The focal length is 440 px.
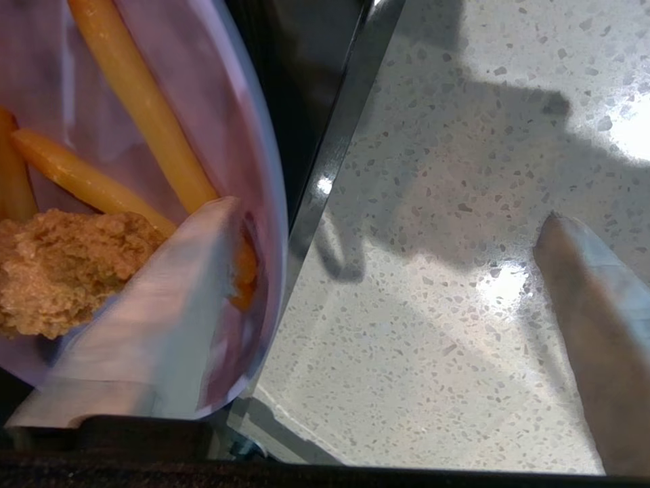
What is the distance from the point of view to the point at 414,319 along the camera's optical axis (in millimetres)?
204

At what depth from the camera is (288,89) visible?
12.5 centimetres

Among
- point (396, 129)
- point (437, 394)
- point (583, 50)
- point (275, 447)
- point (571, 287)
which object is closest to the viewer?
point (571, 287)

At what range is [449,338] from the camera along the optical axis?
20.1cm

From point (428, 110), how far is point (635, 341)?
0.357ft

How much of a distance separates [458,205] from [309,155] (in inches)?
2.83

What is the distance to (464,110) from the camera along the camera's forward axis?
15.6 cm

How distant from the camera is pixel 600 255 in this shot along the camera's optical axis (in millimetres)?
99

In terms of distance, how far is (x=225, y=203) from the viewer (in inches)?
5.12

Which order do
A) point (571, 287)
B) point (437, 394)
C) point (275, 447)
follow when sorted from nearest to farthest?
1. point (571, 287)
2. point (437, 394)
3. point (275, 447)

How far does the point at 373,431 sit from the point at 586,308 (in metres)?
0.181

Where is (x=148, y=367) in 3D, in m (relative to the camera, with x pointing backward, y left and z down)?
(-0.074, 0.029, 0.020)

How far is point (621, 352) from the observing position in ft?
0.268

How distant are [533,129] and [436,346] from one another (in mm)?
107

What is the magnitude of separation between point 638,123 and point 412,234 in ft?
0.289

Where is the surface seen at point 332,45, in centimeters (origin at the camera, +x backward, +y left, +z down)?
(-11.7, -0.2, -5.3)

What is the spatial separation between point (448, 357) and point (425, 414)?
42 millimetres

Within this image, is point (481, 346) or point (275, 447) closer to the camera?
point (481, 346)

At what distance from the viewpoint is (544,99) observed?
14.3 centimetres

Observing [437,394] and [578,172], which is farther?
[437,394]

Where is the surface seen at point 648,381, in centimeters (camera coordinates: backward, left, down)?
(-7.4, -5.7, 2.4)

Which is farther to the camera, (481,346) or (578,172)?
(481,346)

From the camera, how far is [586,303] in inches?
3.77
